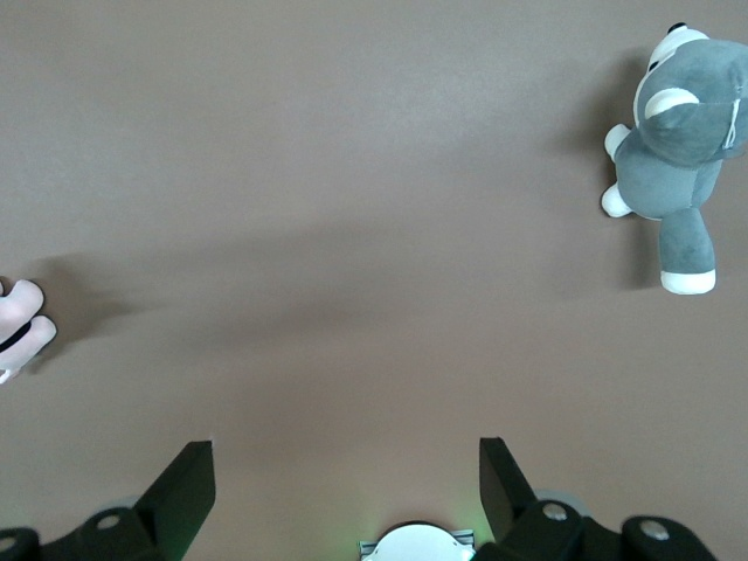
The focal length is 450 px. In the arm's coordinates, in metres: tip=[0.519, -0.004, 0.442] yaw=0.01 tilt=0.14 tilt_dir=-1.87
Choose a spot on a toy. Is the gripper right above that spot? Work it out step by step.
Toy: at (692, 94)
Going straight down, the gripper lands at: (379, 243)
Offset right in the picture: about 0.288 m
Offset up in the picture: about 0.159 m
Picture right, in the arm's axes = (cos(yaw), sin(yaw)) = (cos(0.01), sin(0.01)) = (1.000, 0.010)
Picture up, in the arm's axes = (-sin(yaw), cos(yaw)) = (-0.010, 1.000)
Move = offset right * picture right + offset up * picture up = 0.288 * (1.000, 0.010) + 0.159 * (-0.010, 1.000) = (0.286, 0.162) m
New position = tip + move = (0.519, -0.004) + (0.286, 0.162) = (0.805, 0.158) m
Length of the move = sqrt(0.286^2 + 0.162^2) = 0.329 m
Lined up (within 0.02 m)? 0.329 >= 0.02, so no
